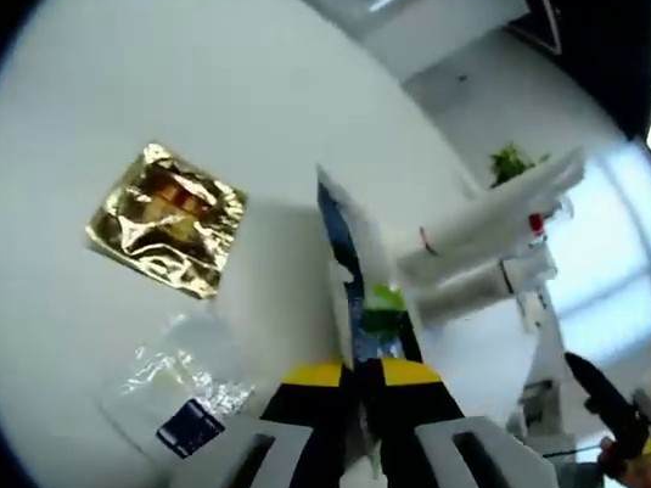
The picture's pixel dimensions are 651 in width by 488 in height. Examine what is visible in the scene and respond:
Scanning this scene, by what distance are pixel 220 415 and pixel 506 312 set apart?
665 mm

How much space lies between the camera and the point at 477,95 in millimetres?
2130

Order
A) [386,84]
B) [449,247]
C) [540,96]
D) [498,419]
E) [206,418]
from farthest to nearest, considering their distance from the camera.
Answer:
[540,96]
[386,84]
[498,419]
[449,247]
[206,418]

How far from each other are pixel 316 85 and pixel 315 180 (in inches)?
7.10

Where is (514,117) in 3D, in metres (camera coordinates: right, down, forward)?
(1.846, -1.300, 1.843)

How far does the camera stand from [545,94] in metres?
1.57

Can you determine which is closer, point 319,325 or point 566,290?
point 319,325

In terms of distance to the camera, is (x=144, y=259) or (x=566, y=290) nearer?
(x=144, y=259)

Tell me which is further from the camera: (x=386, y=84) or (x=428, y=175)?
(x=386, y=84)

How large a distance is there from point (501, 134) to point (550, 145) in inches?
20.69

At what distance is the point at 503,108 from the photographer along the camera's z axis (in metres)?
1.92

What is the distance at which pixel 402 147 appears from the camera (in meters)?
0.42

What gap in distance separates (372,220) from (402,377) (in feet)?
0.50

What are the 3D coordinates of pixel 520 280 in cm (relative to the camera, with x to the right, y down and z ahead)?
(14.2, 2.7, 14.9)

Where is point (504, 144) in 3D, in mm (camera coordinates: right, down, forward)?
(1697, -987, 1918)

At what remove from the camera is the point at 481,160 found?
2.09 metres

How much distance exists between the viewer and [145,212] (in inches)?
3.64

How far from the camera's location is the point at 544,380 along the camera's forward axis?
1322mm

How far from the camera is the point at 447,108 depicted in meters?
2.39

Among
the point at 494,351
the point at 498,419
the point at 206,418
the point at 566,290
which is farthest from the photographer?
the point at 566,290

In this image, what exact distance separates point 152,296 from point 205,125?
0.11 m

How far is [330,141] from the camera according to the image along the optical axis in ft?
0.77

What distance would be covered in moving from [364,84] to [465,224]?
0.43 m
